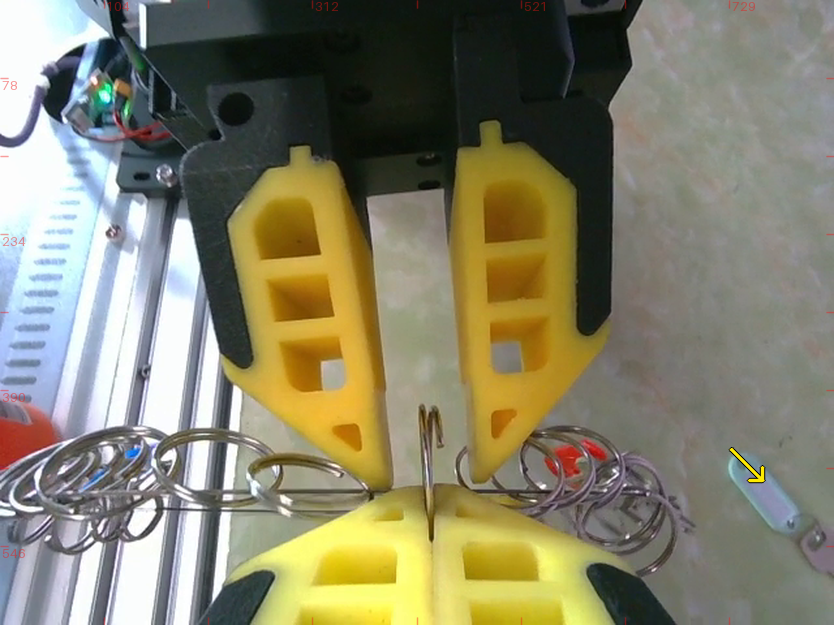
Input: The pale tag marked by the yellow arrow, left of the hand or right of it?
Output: right
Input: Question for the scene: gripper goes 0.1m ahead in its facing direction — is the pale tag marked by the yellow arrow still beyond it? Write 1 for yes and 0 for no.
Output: 1
